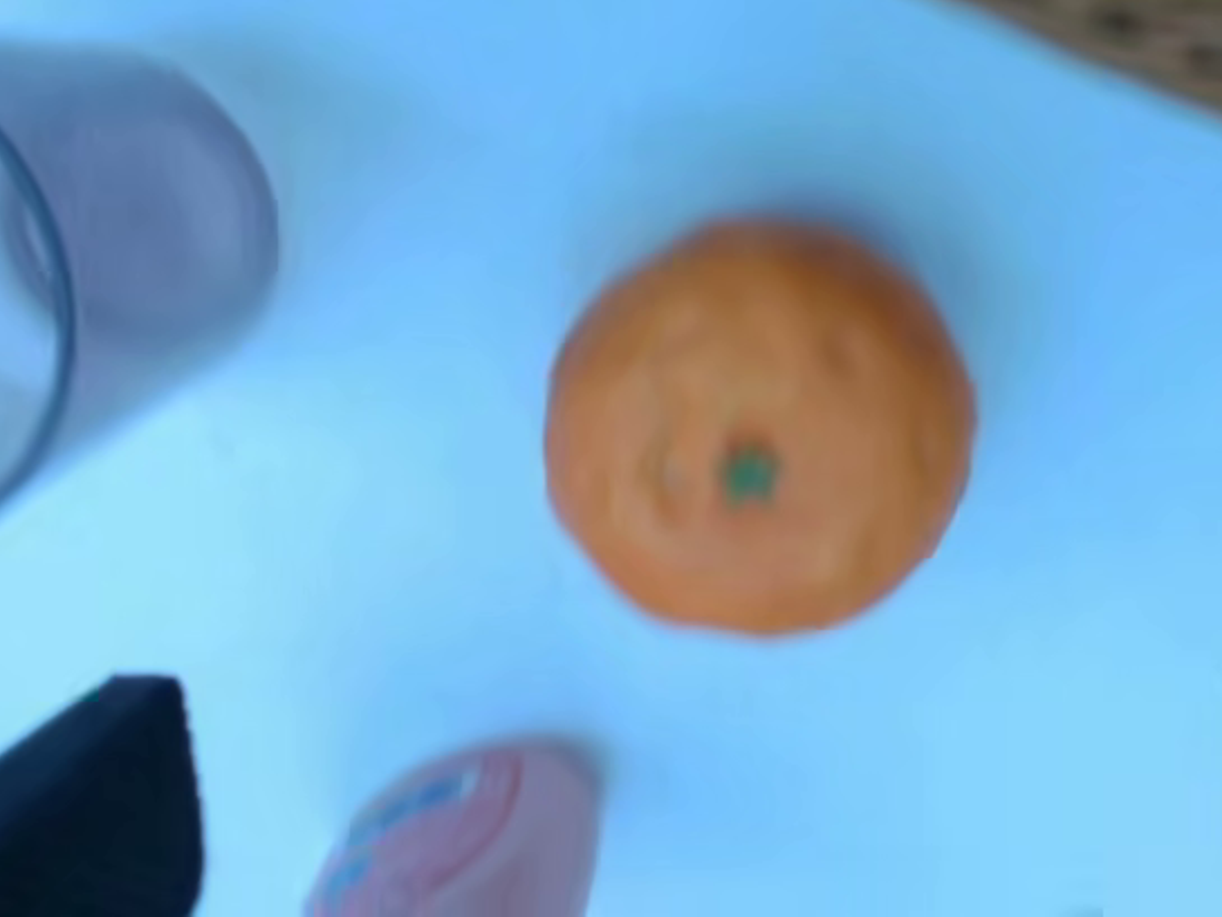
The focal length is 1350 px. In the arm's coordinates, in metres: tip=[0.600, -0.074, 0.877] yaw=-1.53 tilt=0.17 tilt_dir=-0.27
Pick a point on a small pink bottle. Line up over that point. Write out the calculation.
Small pink bottle: at (460, 828)
Going straight down, the gripper lands at: (667, 458)
Error right in the picture ~ -0.037 m
Error up in the picture ~ -0.079 m
Picture right, in the arm's axes = (cos(yaw), sin(yaw)) = (cos(-1.53), sin(-1.53)) = (0.041, -0.999)
Picture up, in the arm's axes = (-sin(yaw), cos(yaw)) = (0.999, 0.041)
Move = error right * picture right + error up * picture up = -0.037 * (0.041, -0.999) + (-0.079) * (0.999, 0.041) = (-0.080, 0.034) m
Target = tip + move = (0.600, -0.074) + (-0.080, 0.034) = (0.520, -0.040) m
Distance to move = sqrt((-0.080)**2 + 0.034**2) = 0.087 m
Lined up already (within 0.02 m)? 0.087 >= 0.02, so no
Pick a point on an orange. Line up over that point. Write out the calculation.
Orange: at (761, 424)
Going straight down, the gripper lands at: (667, 458)
Error right in the picture ~ 0.014 m
Error up in the picture ~ 0.005 m
Picture right, in the arm's axes = (cos(yaw), sin(yaw)) = (cos(-1.53), sin(-1.53)) = (0.041, -0.999)
Picture up, in the arm's axes = (-sin(yaw), cos(yaw)) = (0.999, 0.041)
Move = error right * picture right + error up * picture up = 0.014 * (0.041, -0.999) + 0.005 * (0.999, 0.041) = (0.006, -0.014) m
Target = tip + move = (0.600, -0.074) + (0.006, -0.014) = (0.606, -0.088) m
Distance to move = sqrt(0.006**2 + (-0.014)**2) = 0.015 m
Lined up already (within 0.02 m)? 0.015 < 0.02, so yes
